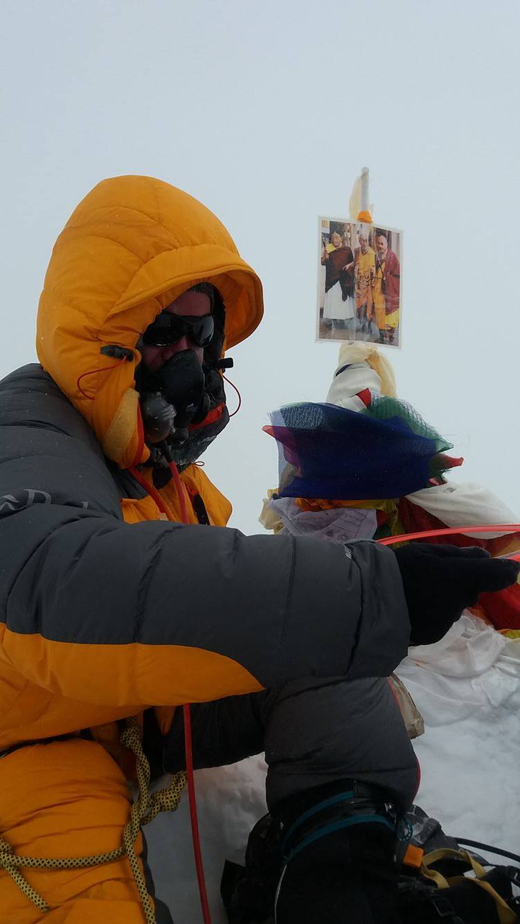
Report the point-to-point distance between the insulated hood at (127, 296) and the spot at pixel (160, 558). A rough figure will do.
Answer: Roughly 43 centimetres in a straight line.
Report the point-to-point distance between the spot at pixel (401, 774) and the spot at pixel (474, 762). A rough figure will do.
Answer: Roughly 33 centimetres in a straight line.
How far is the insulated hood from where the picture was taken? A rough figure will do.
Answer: 96 centimetres, roughly.
